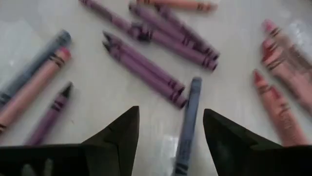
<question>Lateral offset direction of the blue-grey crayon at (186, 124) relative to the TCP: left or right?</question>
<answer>right</answer>
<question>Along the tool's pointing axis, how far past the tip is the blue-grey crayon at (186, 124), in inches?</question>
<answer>0.3 in</answer>
